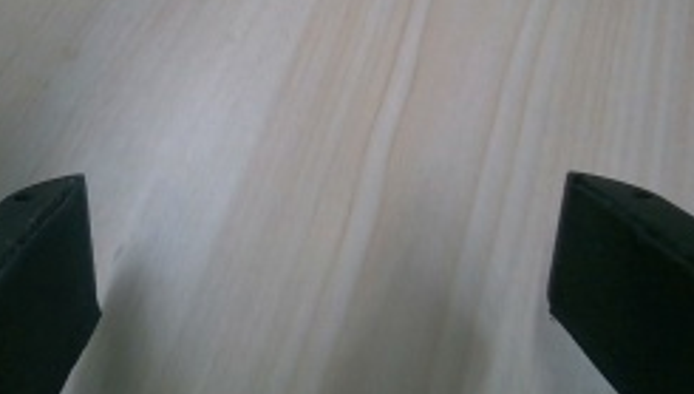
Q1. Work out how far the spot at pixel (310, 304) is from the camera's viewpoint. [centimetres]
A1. 11.6

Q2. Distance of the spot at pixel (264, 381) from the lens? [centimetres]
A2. 11.0

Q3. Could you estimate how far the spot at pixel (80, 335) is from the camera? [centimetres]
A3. 9.3

